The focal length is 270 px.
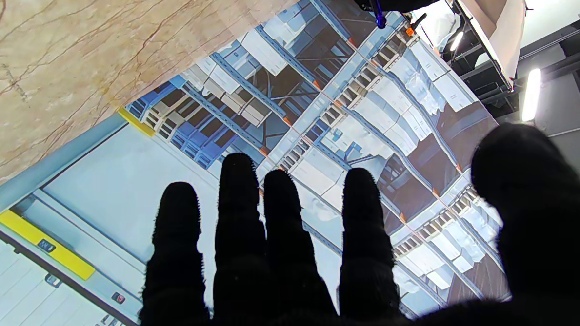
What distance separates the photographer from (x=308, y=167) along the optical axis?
576mm

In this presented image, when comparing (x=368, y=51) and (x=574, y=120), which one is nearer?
(x=368, y=51)

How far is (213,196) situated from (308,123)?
10.64 inches

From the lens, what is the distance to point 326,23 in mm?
760

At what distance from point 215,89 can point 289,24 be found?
29.7 centimetres

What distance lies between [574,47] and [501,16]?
2.849 m

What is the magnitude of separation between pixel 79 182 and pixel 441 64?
3.757 ft

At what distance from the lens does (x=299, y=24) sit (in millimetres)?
709

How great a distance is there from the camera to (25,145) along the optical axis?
12.85 inches

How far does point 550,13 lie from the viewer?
3587mm

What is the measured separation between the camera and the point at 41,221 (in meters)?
0.371

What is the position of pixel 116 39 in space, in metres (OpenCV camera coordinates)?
(-0.192, -0.137, 0.294)

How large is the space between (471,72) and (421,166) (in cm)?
477.2

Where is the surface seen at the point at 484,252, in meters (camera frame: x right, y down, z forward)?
(0.551, 0.254, 0.742)

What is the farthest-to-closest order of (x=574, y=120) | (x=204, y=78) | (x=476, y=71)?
1. (x=476, y=71)
2. (x=574, y=120)
3. (x=204, y=78)

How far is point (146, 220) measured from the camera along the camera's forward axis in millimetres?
425

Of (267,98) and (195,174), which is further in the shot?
(267,98)

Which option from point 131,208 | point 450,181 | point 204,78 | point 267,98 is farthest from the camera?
point 450,181

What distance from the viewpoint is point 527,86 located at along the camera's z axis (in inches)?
140.65

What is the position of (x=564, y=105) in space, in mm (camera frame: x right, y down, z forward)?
(3523, -733, 3317)

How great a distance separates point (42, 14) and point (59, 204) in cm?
29.1

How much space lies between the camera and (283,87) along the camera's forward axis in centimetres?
61.9

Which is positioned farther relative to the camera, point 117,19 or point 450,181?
point 450,181
